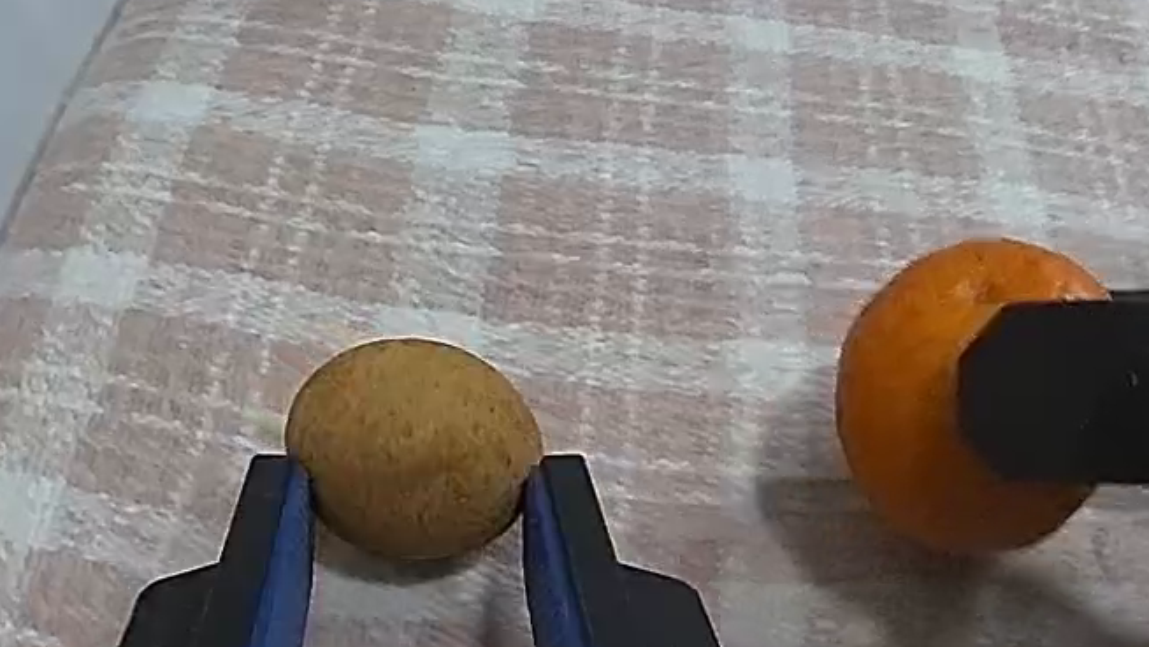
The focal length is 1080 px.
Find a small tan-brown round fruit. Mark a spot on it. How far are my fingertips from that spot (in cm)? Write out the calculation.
Where the fingertips would meet: pixel (418, 492), depth: about 13.1 cm
Small tan-brown round fruit: pixel (410, 450), depth: about 11.6 cm
Forward = object depth - fingertip depth = 11.6 - 13.1 = -1.5 cm
Right of the fingertips: about -0.1 cm
Down from the fingertips: about -0.9 cm
Total distance = sqrt(forward^2 + right^2 + down^2) = sqrt((-1.5)^2 + (-0.1)^2 + (-0.9)^2) = 1.8 cm
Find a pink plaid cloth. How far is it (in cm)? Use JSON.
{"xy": [612, 94], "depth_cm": 18.6}
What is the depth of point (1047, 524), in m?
0.105
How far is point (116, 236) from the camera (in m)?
0.162
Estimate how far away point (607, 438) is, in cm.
14.3
